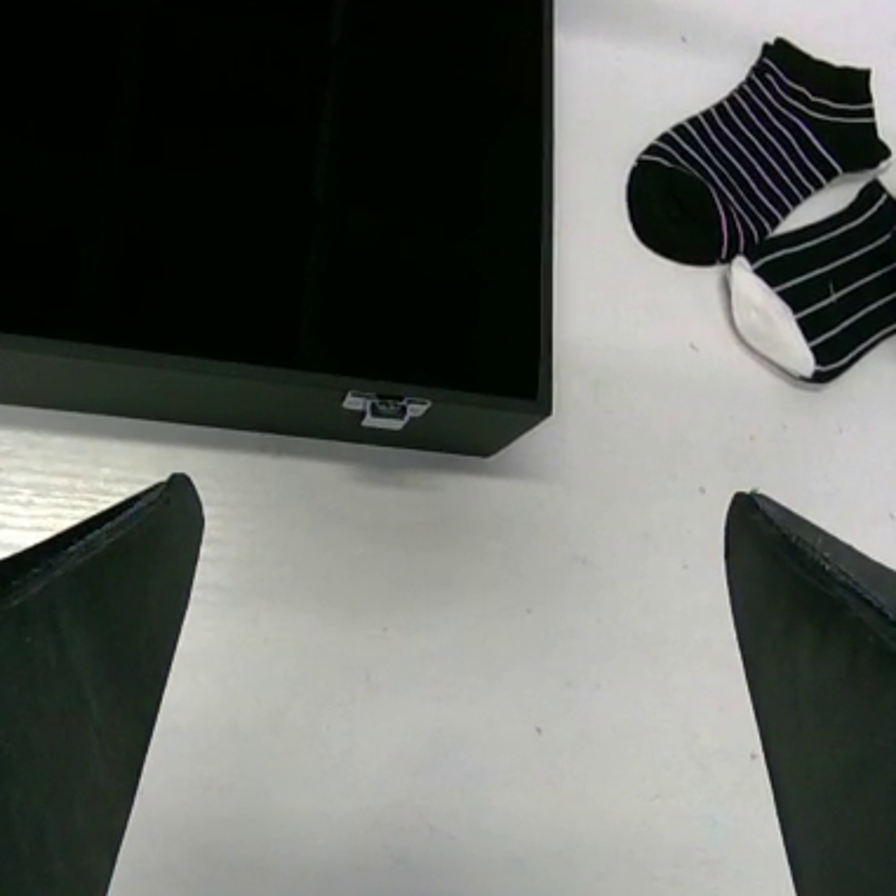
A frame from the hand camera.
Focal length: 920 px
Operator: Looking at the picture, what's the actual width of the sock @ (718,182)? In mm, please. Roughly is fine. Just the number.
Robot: 74
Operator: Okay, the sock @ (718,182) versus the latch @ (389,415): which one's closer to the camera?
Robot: latch
